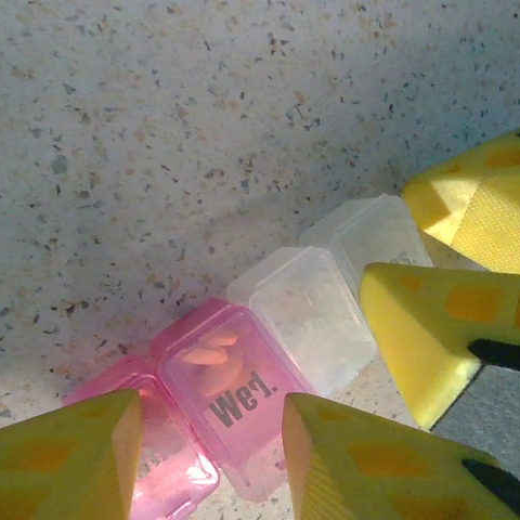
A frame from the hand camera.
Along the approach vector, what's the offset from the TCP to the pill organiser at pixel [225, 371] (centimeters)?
1.6 centimetres
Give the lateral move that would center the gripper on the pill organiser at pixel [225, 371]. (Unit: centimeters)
0.4 centimetres right
